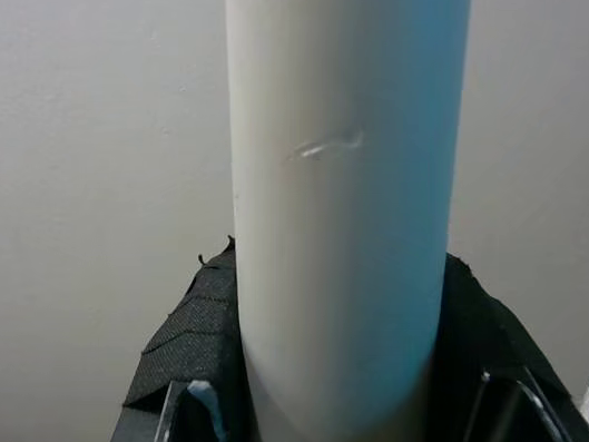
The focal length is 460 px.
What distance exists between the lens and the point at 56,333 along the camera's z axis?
1.418 feet

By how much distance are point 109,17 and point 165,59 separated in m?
0.052

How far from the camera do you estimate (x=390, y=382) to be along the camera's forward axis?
65 mm

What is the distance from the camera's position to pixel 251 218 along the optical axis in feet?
0.204

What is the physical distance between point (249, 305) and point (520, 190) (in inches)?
16.30

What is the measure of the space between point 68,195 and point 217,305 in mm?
375

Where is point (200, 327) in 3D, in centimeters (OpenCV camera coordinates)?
(-1.4, 1.6, 6.7)

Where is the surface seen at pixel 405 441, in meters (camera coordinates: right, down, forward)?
(0.017, 0.034, 0.070)

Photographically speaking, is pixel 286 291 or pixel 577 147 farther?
pixel 577 147

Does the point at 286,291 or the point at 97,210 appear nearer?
the point at 286,291

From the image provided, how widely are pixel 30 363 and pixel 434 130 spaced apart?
494mm

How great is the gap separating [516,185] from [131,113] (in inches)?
13.60

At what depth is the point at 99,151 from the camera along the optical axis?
0.385 m

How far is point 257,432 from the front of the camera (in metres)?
0.071

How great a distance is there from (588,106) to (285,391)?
43.9 cm

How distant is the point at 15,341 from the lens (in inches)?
17.02

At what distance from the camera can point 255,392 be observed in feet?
0.226

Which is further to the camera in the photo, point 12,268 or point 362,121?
point 12,268

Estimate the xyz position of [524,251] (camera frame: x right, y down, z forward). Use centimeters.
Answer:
(22.0, 2.9, 43.5)

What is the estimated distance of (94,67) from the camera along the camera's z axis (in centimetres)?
36.5

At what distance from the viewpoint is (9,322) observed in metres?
0.427
